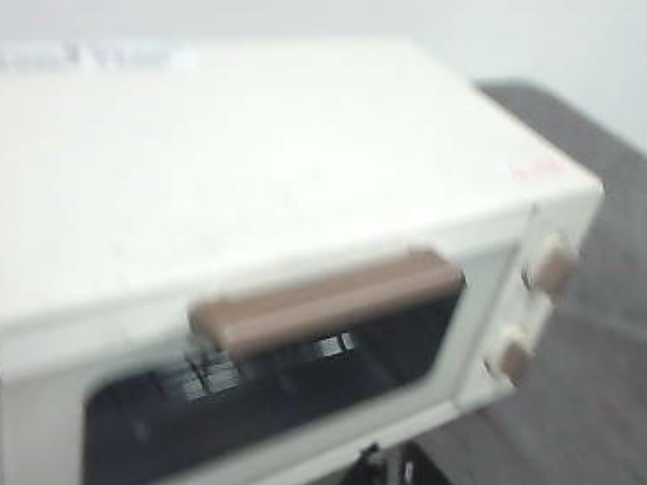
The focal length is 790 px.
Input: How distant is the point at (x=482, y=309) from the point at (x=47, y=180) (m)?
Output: About 0.259 metres
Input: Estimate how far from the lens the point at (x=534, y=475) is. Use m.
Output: About 0.547 metres
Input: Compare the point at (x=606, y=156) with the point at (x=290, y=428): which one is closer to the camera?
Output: The point at (x=290, y=428)
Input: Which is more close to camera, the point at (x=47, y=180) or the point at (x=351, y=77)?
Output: The point at (x=47, y=180)
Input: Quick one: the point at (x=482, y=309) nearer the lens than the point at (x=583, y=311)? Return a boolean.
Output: True
